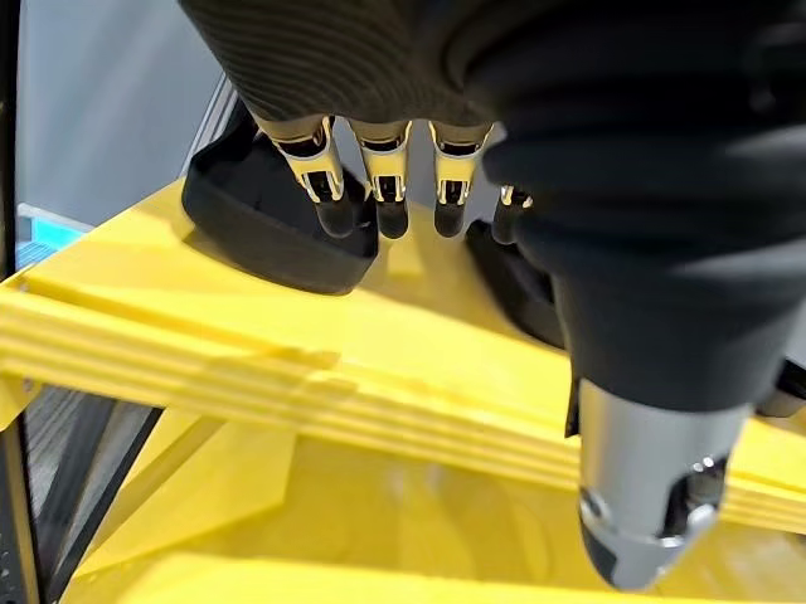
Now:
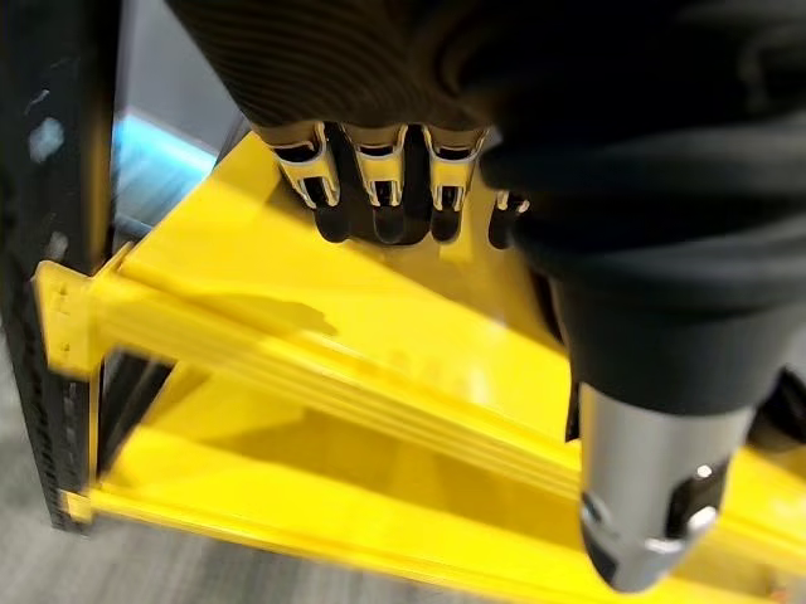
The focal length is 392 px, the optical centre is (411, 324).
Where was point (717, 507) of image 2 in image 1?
on the gripper
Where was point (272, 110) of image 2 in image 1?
on the gripper
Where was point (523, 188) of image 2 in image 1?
on the gripper
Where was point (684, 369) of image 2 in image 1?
on the gripper
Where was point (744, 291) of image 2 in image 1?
on the gripper
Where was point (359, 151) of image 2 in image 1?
on the gripper
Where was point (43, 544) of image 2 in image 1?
out of view
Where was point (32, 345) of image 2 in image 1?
out of view
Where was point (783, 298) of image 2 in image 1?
on the gripper
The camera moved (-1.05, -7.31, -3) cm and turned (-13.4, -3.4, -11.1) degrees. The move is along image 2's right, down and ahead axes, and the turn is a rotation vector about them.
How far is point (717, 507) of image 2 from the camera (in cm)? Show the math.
In image 1: it moves with the camera, so can't triangulate
Depth ≈ 7.0 cm
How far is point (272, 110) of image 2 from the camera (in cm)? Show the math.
In image 1: it moves with the camera, so can't triangulate
Depth ≈ 9.0 cm
